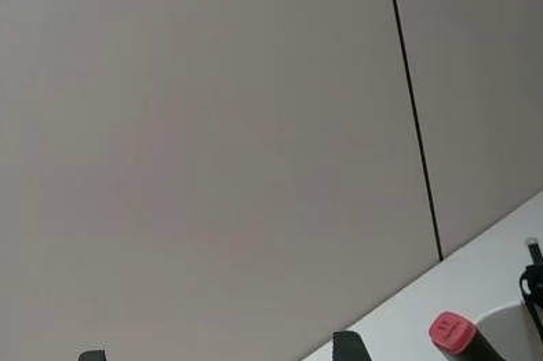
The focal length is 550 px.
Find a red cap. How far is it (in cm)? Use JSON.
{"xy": [452, 331], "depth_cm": 18.9}
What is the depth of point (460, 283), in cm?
47.5
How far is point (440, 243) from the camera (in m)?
0.510
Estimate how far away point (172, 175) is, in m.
0.364
